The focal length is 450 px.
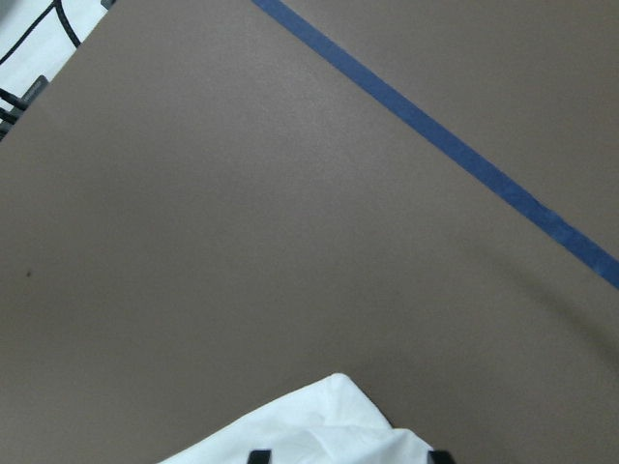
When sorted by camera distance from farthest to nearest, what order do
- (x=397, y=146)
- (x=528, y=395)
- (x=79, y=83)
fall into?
(x=79, y=83), (x=397, y=146), (x=528, y=395)

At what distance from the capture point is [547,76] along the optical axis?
8.65 inches

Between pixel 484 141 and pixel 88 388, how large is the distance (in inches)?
9.92

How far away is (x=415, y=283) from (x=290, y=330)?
67mm

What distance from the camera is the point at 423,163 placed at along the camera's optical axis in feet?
0.747

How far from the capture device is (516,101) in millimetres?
221

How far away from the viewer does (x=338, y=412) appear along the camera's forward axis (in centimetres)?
21.0

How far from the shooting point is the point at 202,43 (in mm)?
268

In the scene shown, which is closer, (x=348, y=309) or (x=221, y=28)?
(x=348, y=309)

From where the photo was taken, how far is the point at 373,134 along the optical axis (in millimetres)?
236

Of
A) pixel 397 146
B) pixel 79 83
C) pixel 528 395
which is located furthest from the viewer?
pixel 79 83

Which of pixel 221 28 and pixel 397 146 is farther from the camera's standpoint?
pixel 221 28

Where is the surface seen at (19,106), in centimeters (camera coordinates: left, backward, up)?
(23.2, -35.6, 9.9)

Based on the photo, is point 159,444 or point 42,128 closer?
point 159,444

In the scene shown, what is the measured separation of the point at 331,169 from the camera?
0.238 metres

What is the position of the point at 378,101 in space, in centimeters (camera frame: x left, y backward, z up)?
(-3.6, -23.7, 6.8)

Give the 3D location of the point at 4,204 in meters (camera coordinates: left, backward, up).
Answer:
(0.196, -0.285, 0.017)

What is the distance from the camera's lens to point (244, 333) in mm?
235

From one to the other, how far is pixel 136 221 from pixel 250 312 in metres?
0.089

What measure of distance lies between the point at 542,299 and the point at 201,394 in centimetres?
17.6

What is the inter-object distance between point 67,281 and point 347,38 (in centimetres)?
21.6

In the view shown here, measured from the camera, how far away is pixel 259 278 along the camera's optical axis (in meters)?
0.238

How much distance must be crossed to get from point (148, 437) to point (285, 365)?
0.086 meters
